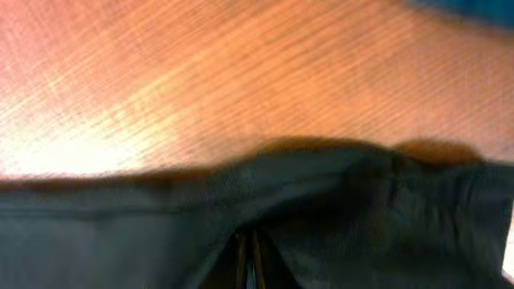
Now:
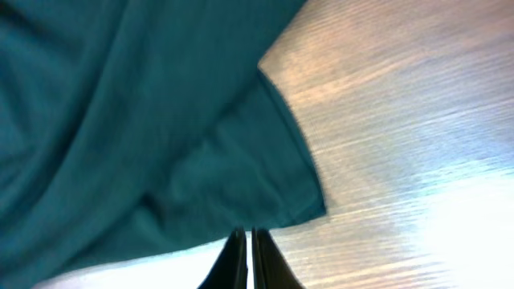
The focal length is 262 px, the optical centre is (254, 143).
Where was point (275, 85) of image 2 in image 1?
out of view
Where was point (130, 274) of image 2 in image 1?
out of view
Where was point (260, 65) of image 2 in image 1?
out of view
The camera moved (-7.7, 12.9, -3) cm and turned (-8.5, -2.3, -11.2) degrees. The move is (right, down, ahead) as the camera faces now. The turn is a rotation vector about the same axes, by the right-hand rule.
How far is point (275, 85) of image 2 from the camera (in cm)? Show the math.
Same point in image 1: out of view, so can't triangulate
Depth: about 15.7 cm
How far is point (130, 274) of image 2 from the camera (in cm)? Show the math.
Same point in image 1: out of view, so can't triangulate
Depth: about 20.1 cm
